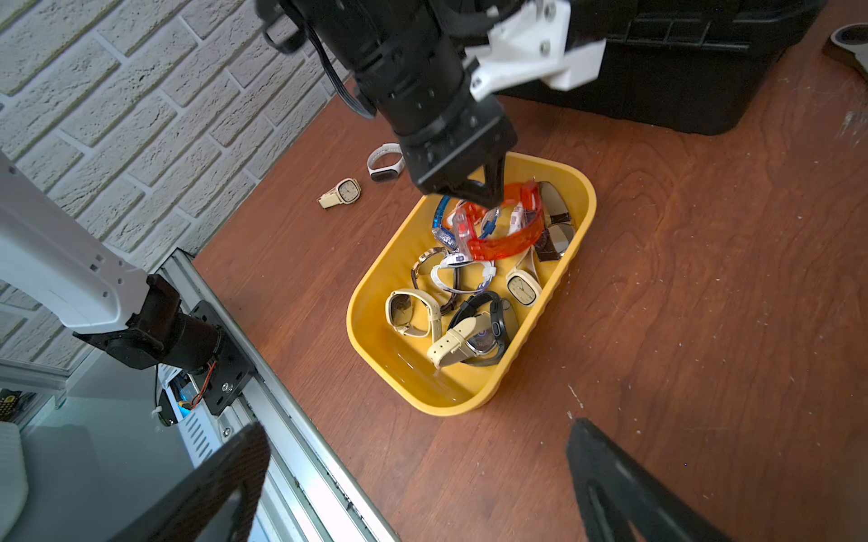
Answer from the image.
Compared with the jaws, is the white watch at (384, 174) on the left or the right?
Left
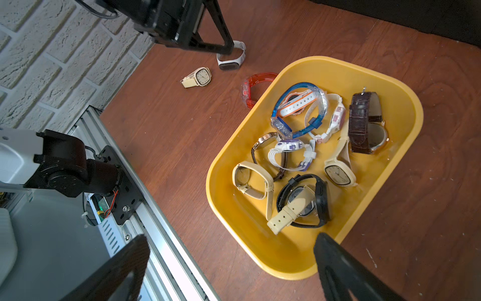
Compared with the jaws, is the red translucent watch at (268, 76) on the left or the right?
Right
